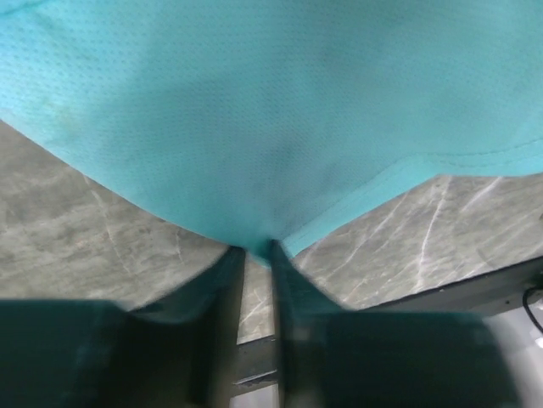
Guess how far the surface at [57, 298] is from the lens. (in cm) 14.5 centimetres
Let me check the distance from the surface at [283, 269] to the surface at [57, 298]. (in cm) 10.9 centimetres
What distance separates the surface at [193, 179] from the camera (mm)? 105 millimetres
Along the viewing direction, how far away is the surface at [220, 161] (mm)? 104 millimetres
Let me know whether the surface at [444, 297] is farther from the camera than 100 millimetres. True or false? true
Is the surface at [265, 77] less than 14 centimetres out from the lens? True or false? true
